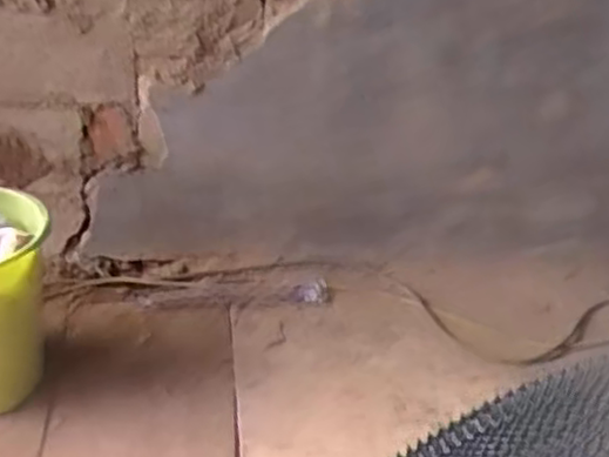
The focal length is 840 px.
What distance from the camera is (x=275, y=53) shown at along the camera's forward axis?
1374 millimetres

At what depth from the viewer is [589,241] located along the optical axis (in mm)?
1711

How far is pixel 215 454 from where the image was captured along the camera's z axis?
3.928ft

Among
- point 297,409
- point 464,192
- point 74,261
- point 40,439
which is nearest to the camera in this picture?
point 40,439

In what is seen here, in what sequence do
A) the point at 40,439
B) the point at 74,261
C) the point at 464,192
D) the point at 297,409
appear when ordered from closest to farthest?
the point at 40,439, the point at 297,409, the point at 74,261, the point at 464,192

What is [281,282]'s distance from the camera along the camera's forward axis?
57.48 inches

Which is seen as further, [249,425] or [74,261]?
[74,261]

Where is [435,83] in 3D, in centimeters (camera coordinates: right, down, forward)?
(23.0, -25.3, 147.5)

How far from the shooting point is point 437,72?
1.456 meters

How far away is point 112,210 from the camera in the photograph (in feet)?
4.695

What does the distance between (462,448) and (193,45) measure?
919mm

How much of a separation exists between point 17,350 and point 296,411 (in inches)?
16.90

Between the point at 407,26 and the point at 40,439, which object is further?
the point at 407,26

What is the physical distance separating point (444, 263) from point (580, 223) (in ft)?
0.928

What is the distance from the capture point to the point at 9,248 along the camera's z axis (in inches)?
43.78

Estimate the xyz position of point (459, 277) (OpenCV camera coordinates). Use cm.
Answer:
(30.0, 9.5, 165.0)

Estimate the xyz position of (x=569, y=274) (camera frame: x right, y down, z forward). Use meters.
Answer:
(0.498, 0.085, 1.608)

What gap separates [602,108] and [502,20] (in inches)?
11.43

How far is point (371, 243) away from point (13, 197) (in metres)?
0.725

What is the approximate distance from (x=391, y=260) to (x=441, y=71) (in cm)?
38.6

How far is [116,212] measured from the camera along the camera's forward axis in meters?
1.431

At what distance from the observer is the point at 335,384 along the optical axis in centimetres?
134.6

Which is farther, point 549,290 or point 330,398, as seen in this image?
point 549,290
